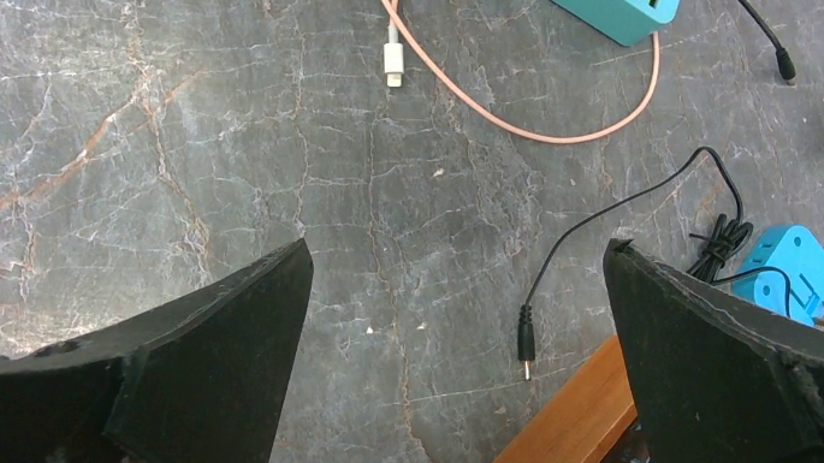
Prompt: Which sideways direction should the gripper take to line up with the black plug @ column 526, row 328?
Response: right

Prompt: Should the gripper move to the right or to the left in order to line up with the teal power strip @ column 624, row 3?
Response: right

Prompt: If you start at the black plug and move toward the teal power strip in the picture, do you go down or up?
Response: up

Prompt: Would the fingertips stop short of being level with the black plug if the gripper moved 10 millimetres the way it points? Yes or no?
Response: yes

